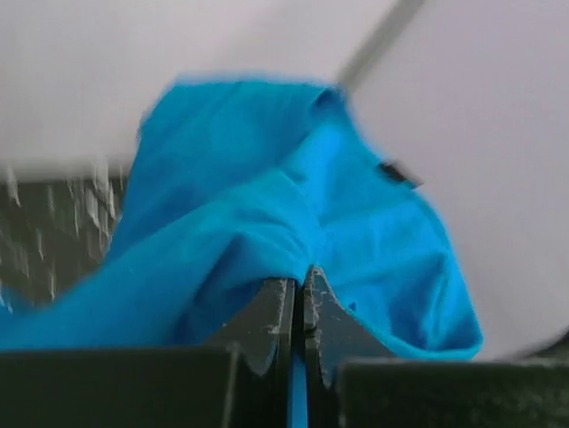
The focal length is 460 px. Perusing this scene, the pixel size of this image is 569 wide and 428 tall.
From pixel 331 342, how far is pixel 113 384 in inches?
2.23

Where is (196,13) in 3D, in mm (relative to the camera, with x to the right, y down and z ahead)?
(-115, -264, 606)

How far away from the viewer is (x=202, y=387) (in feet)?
0.11

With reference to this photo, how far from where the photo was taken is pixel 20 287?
58.1 cm

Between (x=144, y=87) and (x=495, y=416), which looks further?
(x=144, y=87)

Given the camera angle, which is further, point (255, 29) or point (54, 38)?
point (255, 29)

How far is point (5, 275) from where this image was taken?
581mm

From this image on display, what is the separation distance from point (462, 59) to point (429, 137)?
14.8 cm

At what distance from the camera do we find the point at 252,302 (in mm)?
109

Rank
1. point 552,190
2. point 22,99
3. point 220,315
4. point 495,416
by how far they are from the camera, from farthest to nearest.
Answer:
point 552,190 > point 22,99 > point 220,315 > point 495,416

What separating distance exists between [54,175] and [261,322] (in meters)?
0.71

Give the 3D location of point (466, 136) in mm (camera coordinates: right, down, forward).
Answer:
(327, -139, 800)

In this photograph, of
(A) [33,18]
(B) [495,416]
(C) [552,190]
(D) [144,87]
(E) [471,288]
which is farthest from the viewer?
(E) [471,288]

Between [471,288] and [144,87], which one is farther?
[471,288]

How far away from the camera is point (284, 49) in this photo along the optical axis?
75.8cm

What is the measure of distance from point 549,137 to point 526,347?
36.2 centimetres

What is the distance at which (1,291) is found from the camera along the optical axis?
1.860 feet

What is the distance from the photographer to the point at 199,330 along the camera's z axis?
127mm

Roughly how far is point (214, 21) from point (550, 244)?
0.63 m

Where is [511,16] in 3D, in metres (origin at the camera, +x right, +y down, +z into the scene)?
(0.374, -0.325, 0.730)

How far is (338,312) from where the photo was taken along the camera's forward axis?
0.10m

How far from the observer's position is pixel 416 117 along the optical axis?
85.9 centimetres

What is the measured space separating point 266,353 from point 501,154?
793mm
